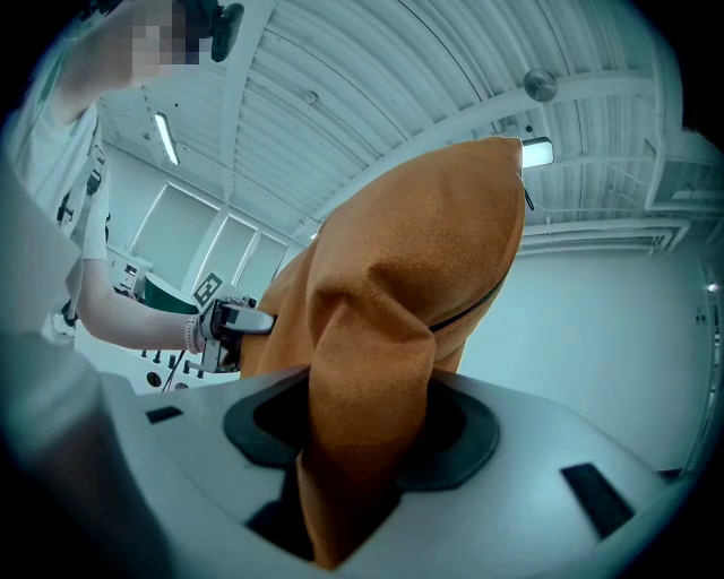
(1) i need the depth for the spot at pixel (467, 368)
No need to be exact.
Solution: 164 cm
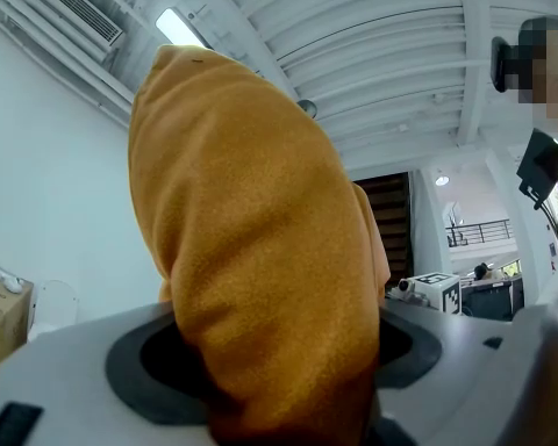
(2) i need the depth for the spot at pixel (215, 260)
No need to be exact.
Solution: 9 cm
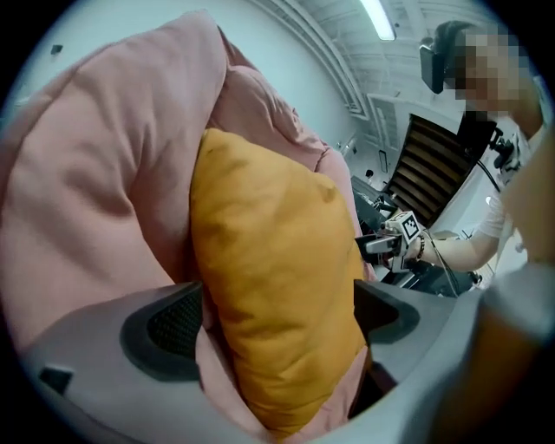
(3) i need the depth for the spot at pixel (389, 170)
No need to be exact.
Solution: 326 cm
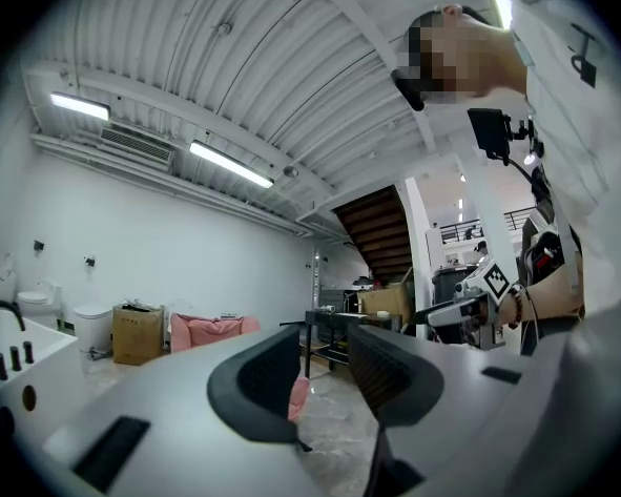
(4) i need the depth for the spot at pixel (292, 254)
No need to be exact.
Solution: 389 cm
